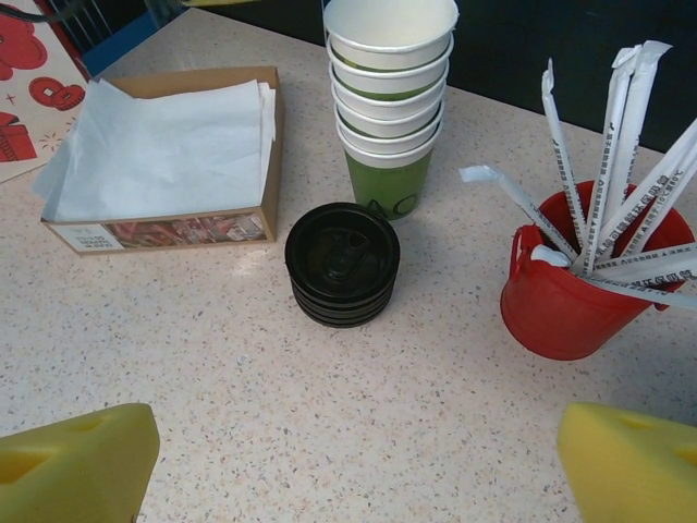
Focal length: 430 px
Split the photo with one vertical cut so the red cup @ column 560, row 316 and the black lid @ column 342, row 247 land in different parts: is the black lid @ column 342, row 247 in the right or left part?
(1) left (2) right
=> 1
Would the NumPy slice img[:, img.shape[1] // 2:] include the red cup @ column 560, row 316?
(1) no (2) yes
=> 2
